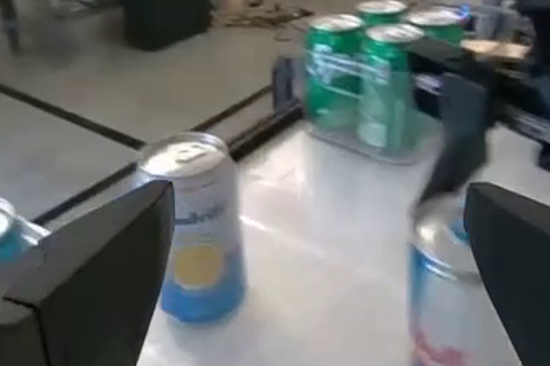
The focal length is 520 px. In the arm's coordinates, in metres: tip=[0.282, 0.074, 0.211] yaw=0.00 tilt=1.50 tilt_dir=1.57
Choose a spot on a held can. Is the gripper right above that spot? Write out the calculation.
Held can: pixel (451, 302)
Spot straight below the gripper: below the image
Error right in the image ≈ 0.057 m
Error up in the image ≈ 0.078 m
Image right, in the arm's axes = (cos(yaw), sin(yaw)) = (cos(0.00), sin(0.00)) = (1.000, 0.000)
Image up, in the arm's axes = (-sin(yaw), cos(yaw)) = (0.000, 1.000)
Move = error right × image right + error up × image up = 0.057 × (1.000, 0.000) + 0.078 × (0.000, 1.000) = (0.057, 0.078) m
New position = tip + move = (0.282, 0.074) + (0.057, 0.078) = (0.339, 0.152) m
Distance to move = √(0.057² + 0.078²) = 0.097 m
Lined up (within 0.02 m)? 0.097 ≥ 0.02, so no
